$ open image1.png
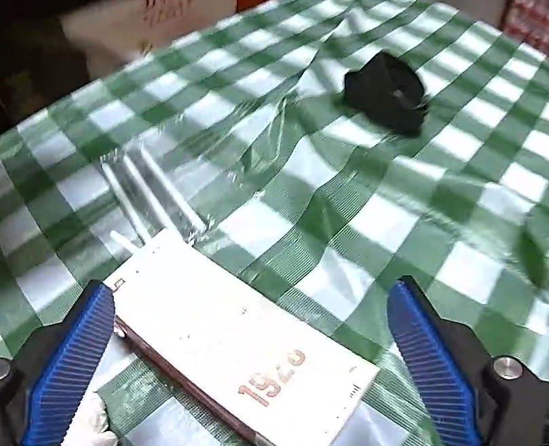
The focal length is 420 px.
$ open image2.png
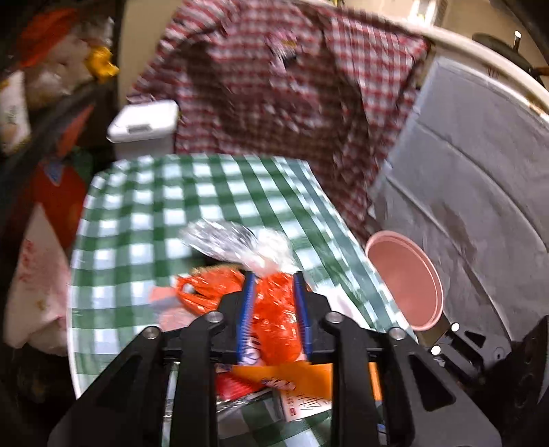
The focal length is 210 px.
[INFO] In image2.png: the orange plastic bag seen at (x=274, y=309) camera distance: 6.2 in
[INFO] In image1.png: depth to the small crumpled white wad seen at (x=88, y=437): 6.0 in
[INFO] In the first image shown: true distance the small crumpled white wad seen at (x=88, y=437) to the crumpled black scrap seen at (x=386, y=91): 11.1 in
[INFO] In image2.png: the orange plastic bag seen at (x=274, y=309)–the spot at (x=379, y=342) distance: 4.1 in
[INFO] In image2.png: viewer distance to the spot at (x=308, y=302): 3.5 in
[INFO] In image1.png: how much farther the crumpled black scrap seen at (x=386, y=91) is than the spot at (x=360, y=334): 3.3 in
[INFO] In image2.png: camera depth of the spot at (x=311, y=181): 18.0 in
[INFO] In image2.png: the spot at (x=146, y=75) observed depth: 17.1 in
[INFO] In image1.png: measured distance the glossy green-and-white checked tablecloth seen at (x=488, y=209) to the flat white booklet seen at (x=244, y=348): 6.7 in
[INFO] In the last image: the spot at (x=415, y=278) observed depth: 18.1 in
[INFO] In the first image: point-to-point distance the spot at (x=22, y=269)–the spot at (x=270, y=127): 7.4 in
